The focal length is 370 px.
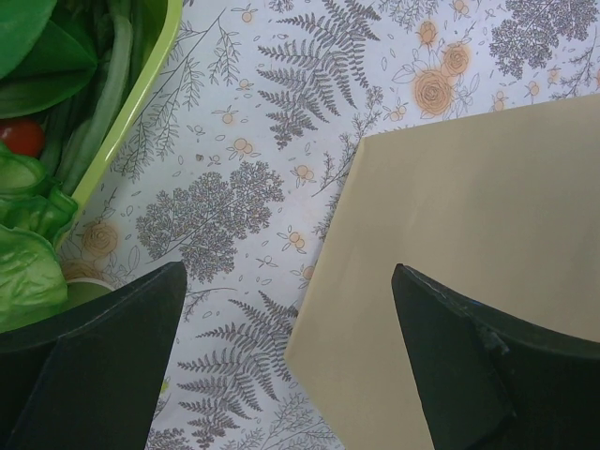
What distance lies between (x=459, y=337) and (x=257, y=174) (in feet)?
0.846

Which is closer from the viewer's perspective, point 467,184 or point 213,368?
point 467,184

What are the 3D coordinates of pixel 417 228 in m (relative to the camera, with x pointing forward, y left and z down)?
(0.241, -0.082, 0.000)

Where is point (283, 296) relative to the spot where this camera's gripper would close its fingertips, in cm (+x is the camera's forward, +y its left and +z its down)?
(19.3, 0.7, 4.5)

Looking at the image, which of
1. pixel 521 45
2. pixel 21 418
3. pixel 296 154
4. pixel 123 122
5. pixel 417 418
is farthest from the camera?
pixel 521 45

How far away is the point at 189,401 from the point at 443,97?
37.7 cm

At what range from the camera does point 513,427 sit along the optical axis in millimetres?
71

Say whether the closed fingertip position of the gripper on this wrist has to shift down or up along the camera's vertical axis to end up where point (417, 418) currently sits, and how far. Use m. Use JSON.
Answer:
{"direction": "down", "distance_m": 0.083}

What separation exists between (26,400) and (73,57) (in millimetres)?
206

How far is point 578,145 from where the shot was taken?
15.8 cm

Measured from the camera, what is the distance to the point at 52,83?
21.9 cm

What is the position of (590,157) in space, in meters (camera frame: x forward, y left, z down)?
(0.153, -0.125, -0.030)

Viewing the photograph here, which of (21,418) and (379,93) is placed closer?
(21,418)

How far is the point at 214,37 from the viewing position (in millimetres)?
308

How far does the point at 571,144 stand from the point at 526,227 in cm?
4.0

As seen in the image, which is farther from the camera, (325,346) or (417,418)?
(325,346)

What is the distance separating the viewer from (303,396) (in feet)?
1.168

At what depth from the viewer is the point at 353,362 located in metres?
0.258

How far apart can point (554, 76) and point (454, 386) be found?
1.411ft

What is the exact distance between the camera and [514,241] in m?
0.173

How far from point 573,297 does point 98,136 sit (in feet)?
0.836

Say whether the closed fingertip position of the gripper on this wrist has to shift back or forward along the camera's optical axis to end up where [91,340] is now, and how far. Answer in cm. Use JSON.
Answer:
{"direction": "back", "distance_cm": 6.8}

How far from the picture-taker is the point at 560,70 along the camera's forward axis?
0.390 meters

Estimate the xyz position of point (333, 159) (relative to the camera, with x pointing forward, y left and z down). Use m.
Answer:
(0.341, -0.038, -0.064)

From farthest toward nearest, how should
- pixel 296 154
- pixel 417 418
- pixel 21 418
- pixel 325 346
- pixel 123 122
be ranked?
pixel 296 154 → pixel 325 346 → pixel 123 122 → pixel 417 418 → pixel 21 418

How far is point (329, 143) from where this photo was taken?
1.113ft

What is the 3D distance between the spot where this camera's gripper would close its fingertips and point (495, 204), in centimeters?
11.7
